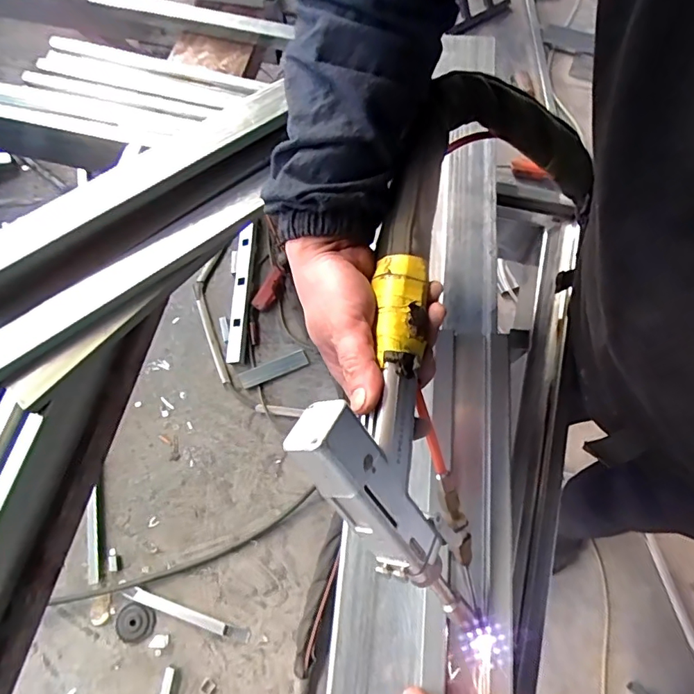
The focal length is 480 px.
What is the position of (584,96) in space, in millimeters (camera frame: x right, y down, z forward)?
(818, -864, 1674)

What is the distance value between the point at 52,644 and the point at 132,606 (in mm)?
213

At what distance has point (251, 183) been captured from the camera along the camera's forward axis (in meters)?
0.640

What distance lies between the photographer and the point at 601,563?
47.34 inches

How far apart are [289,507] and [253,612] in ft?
0.849

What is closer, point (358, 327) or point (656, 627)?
point (358, 327)

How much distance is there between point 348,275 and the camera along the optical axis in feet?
1.124

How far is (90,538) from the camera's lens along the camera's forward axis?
48.94 inches

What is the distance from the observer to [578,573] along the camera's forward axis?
3.932ft

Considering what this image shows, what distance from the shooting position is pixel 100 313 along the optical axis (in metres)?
0.595

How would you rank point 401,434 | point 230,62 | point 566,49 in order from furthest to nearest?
point 566,49 → point 230,62 → point 401,434

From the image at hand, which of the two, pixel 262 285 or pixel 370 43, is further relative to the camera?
pixel 262 285

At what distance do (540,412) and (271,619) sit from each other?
94.9 centimetres

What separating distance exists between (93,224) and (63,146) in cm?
28.8

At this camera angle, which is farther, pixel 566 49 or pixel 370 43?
pixel 566 49

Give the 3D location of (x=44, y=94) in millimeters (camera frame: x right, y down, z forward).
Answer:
(-504, -420, 807)

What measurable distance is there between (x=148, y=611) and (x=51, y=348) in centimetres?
89.9

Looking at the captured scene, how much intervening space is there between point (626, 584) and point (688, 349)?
3.901 feet

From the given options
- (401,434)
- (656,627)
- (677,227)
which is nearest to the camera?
(677,227)

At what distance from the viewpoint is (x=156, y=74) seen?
834 mm

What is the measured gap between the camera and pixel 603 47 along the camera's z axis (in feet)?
0.789

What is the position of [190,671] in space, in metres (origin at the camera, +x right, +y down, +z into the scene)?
(-0.376, 0.779, 1.165)

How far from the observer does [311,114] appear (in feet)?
1.159
